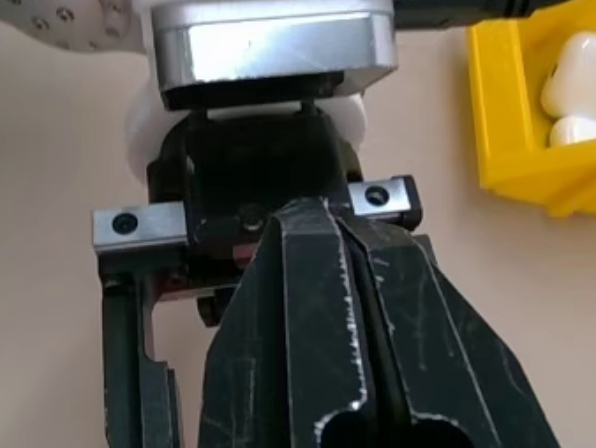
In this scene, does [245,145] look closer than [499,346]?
No

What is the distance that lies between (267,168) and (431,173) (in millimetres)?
217

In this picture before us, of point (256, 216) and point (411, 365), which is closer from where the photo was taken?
point (411, 365)

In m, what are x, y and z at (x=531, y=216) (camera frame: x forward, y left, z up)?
(0.371, -0.123, 0.004)

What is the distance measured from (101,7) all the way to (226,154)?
94mm

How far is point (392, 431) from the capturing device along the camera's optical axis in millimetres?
62

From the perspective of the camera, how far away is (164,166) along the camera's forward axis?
174 mm

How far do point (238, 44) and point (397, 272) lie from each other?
0.200 ft

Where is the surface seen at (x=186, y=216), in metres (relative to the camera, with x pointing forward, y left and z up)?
(0.149, 0.024, 0.002)

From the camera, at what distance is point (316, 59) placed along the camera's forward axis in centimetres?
12.1

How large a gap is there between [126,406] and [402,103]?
26.0cm

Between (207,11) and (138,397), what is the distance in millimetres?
80

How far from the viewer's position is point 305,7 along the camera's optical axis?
4.71 inches

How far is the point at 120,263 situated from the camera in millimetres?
154

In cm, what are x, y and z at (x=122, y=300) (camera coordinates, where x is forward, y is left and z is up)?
(15.6, 3.9, -1.7)

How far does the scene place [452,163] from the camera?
364 millimetres

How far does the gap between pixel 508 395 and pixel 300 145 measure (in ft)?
0.327

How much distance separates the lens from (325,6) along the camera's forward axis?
12.0 centimetres

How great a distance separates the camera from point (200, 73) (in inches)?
4.64

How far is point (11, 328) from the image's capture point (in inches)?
10.32

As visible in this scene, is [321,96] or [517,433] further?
[321,96]
